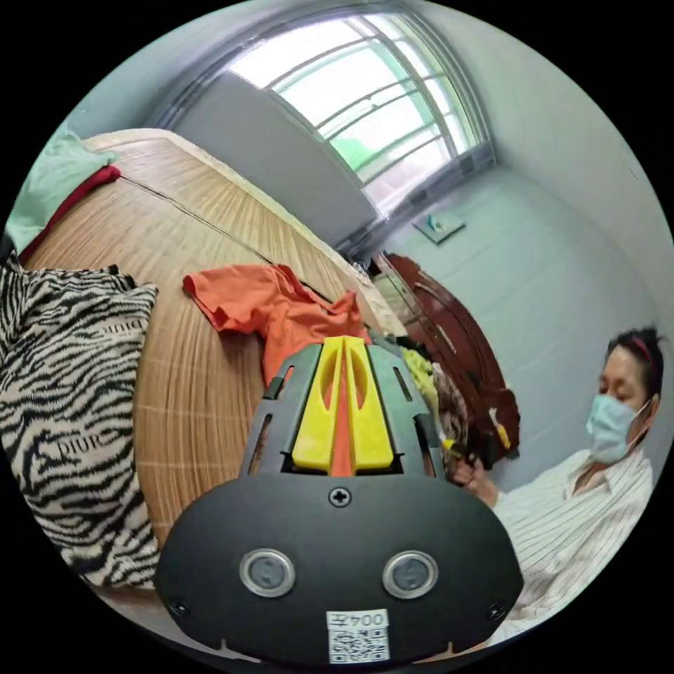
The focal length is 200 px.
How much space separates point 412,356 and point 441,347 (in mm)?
661

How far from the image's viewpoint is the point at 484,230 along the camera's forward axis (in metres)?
1.65

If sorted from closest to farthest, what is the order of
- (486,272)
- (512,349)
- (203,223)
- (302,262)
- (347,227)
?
(203,223) < (302,262) < (512,349) < (486,272) < (347,227)

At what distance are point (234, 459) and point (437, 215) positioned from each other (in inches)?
114.69

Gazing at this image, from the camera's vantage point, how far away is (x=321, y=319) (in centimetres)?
62.5

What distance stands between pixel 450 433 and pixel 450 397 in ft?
0.58

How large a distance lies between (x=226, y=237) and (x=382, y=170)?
91.63 inches

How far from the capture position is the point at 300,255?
3.021 ft

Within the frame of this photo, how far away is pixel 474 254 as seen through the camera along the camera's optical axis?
1692 millimetres

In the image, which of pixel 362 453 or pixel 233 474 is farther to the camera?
pixel 233 474

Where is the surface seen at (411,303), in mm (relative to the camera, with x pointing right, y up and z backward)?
(686, 381, -1797)

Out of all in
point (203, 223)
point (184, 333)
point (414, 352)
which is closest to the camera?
point (184, 333)

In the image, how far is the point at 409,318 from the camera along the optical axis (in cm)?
173.9

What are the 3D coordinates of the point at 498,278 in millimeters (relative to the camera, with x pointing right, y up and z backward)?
(1539, 634, -1500)

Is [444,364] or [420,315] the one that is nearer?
[444,364]

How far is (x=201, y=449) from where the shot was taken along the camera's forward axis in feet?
0.64

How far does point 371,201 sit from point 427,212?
772 mm

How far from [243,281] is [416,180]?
9.163 feet

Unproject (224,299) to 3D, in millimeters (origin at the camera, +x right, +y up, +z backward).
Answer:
(-237, 90, -360)

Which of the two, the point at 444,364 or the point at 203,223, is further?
the point at 444,364

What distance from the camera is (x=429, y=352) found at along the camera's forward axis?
1.53m

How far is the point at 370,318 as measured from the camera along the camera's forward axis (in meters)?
1.28

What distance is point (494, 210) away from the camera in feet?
5.22
